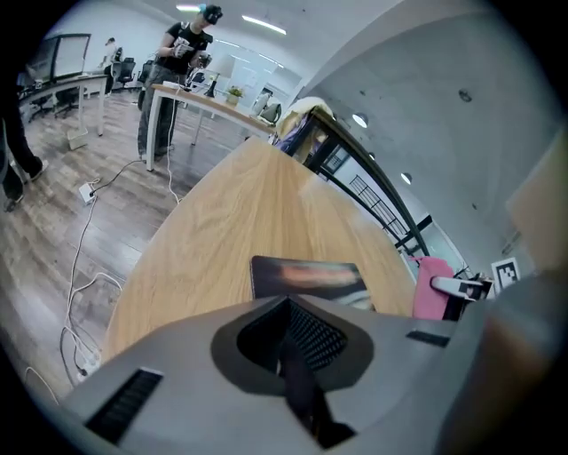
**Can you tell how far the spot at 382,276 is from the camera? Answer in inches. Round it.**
13 in.

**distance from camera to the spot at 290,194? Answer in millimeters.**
298 mm.

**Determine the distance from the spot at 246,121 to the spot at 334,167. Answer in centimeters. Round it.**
661 cm.

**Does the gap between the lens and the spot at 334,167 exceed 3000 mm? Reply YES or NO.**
YES.

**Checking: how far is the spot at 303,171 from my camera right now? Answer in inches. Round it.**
20 in.

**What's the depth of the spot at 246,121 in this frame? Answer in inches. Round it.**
29 in.

